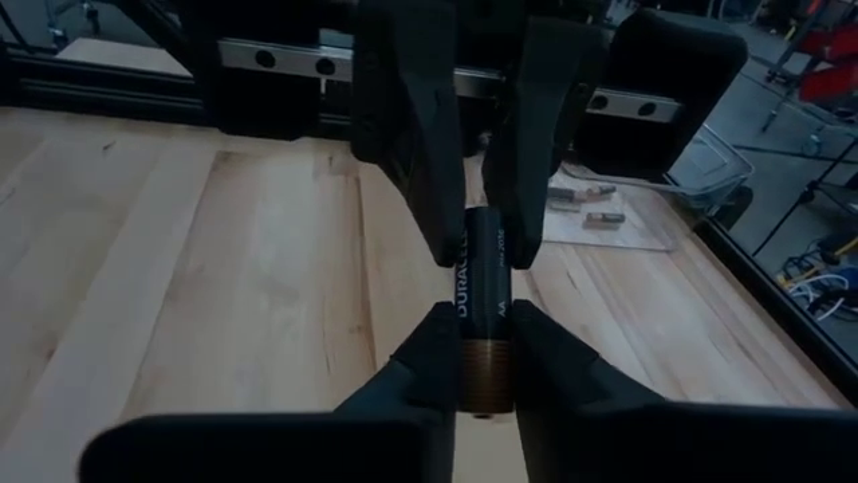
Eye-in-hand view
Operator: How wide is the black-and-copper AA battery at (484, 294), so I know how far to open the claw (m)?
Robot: Close to 0.011 meters.
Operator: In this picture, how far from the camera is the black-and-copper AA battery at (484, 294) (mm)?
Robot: About 102 millimeters.
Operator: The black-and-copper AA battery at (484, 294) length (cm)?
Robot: It's about 4.7 centimeters long.
